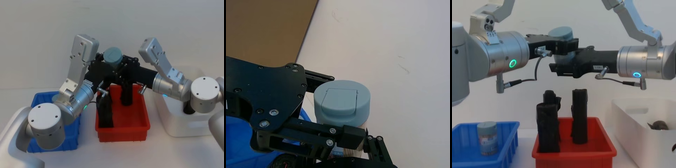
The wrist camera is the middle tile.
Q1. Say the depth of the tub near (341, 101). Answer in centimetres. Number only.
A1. 10.1

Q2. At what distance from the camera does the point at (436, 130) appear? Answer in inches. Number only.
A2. 12.0

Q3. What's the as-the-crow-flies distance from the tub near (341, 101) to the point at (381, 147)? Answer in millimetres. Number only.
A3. 66

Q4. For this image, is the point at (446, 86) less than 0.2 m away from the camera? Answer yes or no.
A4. No

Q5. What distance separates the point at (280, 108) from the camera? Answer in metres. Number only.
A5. 0.084

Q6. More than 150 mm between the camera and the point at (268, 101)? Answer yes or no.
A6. No

